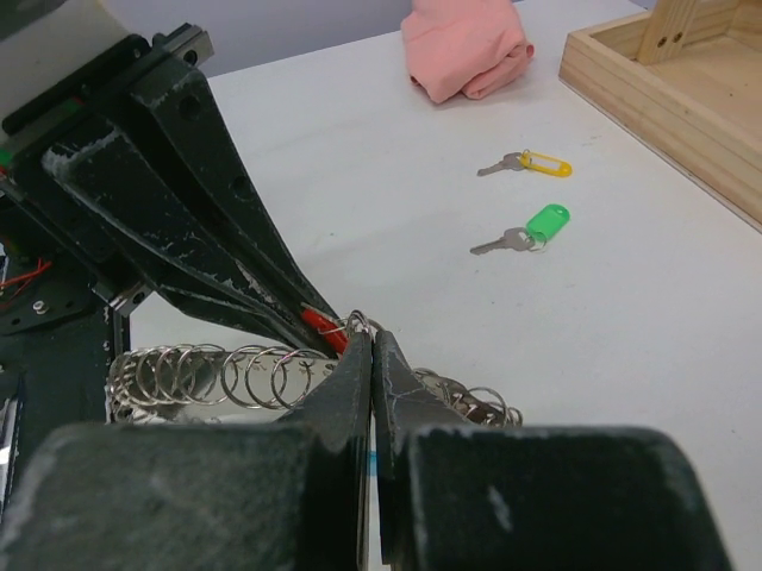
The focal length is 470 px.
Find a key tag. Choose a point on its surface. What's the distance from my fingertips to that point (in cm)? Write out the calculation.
Where the fingertips would meet: pixel (375, 339), depth ~ 14.9 cm
Key tag: pixel (532, 161), depth ~ 43.8 cm
Ahead = object depth - fingertip depth = 43.8 - 14.9 = 28.9 cm
Right of the fingertips ~ 14.5 cm
Down from the fingertips ~ -13.6 cm
Straight-line distance = sqrt(ahead**2 + right**2 + down**2) = sqrt(28.9**2 + 14.5**2 + (-13.6)**2) = 35.1 cm
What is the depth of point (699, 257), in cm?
35.7
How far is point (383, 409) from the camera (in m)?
0.085
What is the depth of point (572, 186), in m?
0.417
